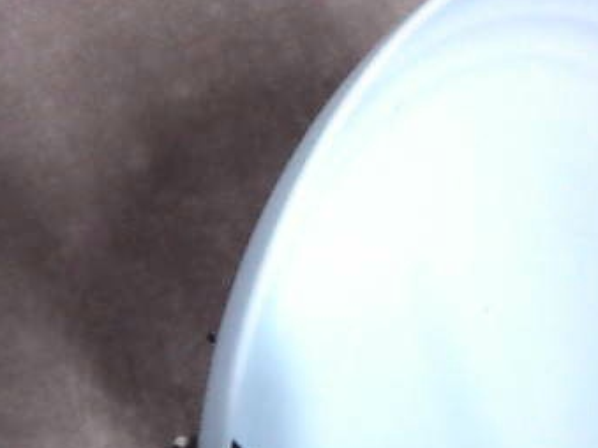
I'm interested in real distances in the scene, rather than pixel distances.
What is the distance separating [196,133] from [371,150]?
18.3cm

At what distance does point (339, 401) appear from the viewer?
16.1cm

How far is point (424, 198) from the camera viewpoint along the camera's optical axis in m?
0.172

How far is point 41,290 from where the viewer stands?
11.51 inches

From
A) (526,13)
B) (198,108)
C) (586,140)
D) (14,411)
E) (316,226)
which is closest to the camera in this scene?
(316,226)

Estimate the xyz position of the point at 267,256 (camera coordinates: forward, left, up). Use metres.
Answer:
(0.118, 0.005, -0.005)

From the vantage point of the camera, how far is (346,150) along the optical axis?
6.18 inches

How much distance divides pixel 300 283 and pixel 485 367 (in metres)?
0.057

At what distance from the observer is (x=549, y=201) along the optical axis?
0.195 meters

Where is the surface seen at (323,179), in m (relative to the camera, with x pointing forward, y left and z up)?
(0.153, -0.005, 0.008)

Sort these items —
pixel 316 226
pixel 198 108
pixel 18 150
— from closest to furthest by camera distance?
pixel 316 226 → pixel 18 150 → pixel 198 108

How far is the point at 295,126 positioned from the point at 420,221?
0.600ft

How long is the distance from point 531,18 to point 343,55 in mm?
197

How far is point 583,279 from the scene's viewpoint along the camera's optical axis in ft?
0.664

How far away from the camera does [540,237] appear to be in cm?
19.4

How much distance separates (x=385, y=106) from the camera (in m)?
0.162

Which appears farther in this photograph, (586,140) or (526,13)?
(586,140)

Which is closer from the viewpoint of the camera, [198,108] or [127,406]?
[127,406]

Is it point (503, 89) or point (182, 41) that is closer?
point (503, 89)

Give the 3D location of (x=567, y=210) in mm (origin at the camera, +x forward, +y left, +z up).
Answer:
(198, -62, 3)

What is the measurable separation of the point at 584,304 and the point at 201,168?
17.1cm

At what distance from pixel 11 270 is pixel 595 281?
0.655ft

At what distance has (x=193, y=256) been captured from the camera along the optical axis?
312mm
